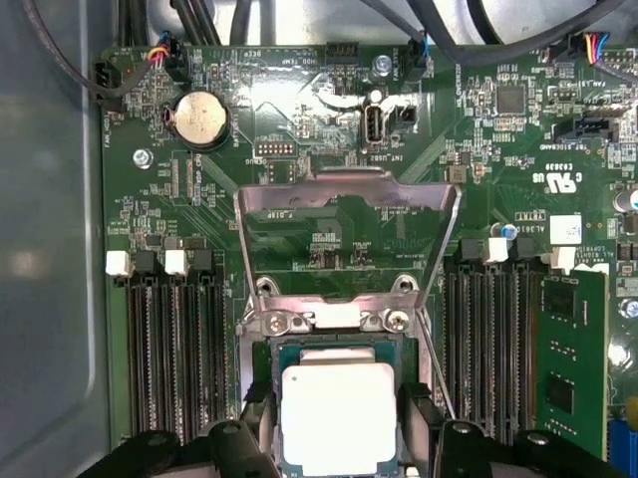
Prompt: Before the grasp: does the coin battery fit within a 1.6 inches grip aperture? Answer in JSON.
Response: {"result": true}

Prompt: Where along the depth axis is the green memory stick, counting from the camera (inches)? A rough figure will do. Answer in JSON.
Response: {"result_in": 5}

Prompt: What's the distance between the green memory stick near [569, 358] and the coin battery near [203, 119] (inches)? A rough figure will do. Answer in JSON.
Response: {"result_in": 6}

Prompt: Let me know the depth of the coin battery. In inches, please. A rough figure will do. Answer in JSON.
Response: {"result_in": 6}

